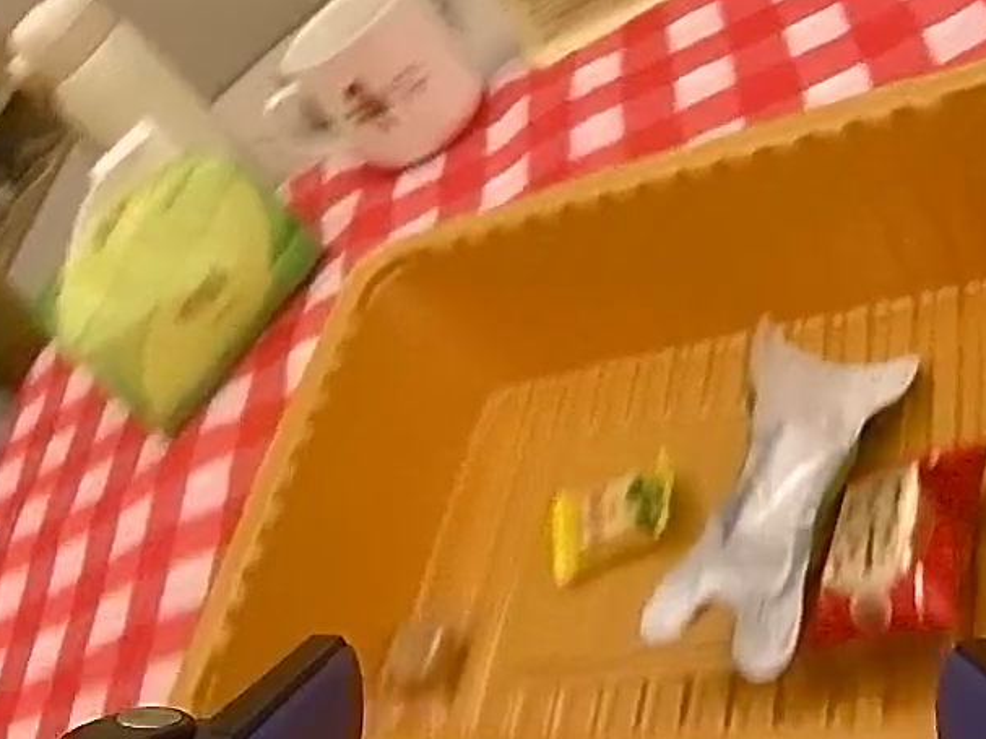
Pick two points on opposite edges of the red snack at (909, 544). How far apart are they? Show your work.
True size ≈ 3.7 cm
Edge pixels: (831, 533), (973, 554)
Size in the image = √((973 - 831)² + (554 - 533)²) = 144 px
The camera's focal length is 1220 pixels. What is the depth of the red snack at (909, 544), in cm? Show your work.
Distance from the camera = focal length · true size / size in the image = 1220 · 3.7 / 144 = 31.3 cm
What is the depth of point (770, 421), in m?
0.349
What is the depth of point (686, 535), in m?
0.373
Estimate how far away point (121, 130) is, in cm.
64.9
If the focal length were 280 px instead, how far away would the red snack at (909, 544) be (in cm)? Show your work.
Distance from the camera = focal length · true size / size in the image = 280 · 3.7 / 144 = 7.2 cm
